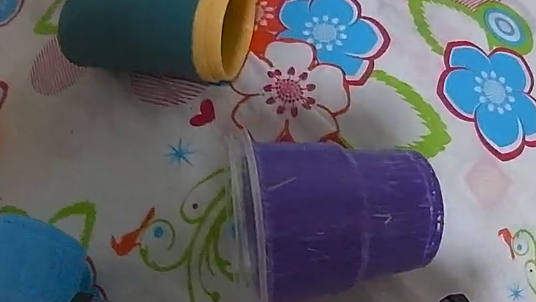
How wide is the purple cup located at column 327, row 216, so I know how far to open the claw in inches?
2.2 inches
